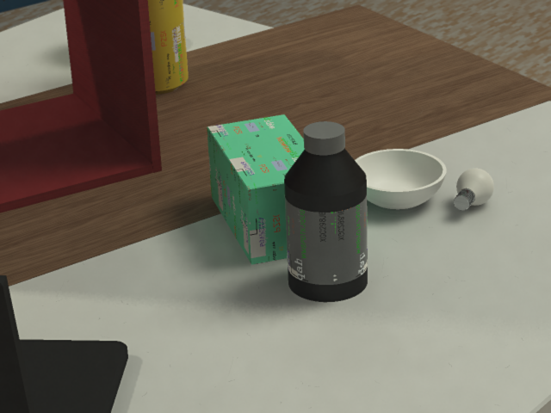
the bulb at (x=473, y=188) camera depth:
3.9ft
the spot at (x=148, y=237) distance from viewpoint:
3.9ft
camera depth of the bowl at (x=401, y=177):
4.1ft
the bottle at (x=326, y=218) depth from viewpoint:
3.4ft
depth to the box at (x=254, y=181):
3.7ft
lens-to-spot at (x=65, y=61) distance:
5.0ft
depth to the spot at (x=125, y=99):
4.3ft
